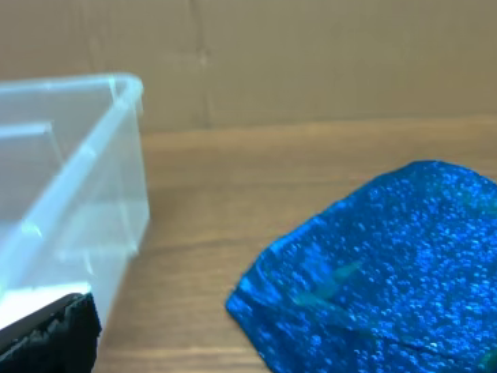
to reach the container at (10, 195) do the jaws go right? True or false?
False.
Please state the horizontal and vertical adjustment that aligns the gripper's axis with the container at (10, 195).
Left 11.3 inches, down 5.5 inches.
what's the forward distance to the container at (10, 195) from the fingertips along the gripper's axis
11.8 inches.
